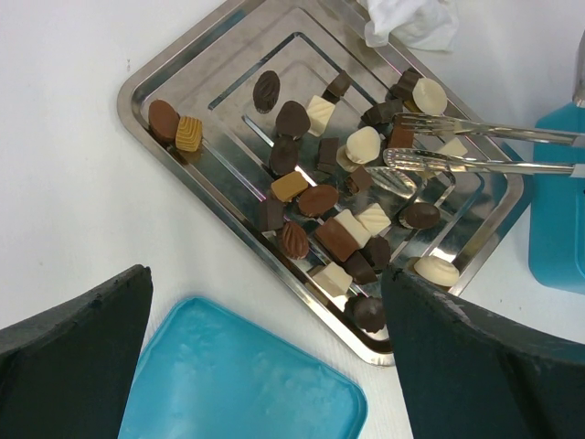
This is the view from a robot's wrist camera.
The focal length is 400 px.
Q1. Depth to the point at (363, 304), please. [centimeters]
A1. ~34.0 centimeters

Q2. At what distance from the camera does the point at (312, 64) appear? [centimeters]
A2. ~39.1 centimeters

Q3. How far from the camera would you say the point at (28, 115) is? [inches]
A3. ~13.0 inches

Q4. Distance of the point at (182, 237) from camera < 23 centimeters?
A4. no

